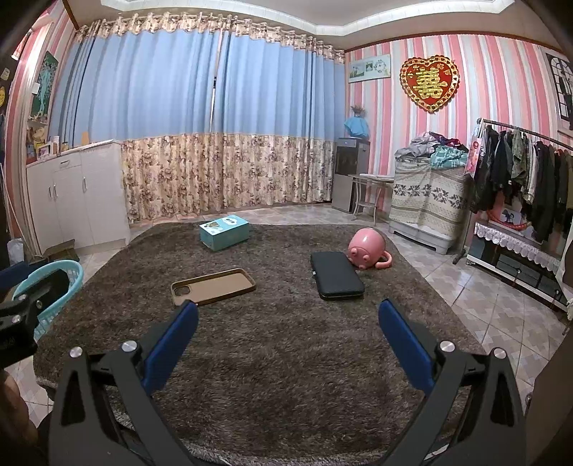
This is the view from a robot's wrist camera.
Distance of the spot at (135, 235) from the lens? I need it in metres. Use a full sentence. Measured from the camera, the spot at (135, 235) is 1.780 metres away.
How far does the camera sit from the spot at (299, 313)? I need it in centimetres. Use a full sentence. Looking through the camera, the spot at (299, 313) is about 32.3 centimetres away.
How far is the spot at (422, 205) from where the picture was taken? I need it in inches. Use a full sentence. Along the camera's viewing axis, the spot at (422, 205) is 71.7 inches out.
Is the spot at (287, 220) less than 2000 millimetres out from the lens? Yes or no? no
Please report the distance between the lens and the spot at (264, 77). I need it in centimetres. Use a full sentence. The spot at (264, 77) sits 220.1 centimetres from the camera.
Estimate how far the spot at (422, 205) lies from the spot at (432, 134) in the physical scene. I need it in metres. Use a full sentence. The actual distance between the spot at (432, 134) and the spot at (422, 205) is close to 0.827 metres.
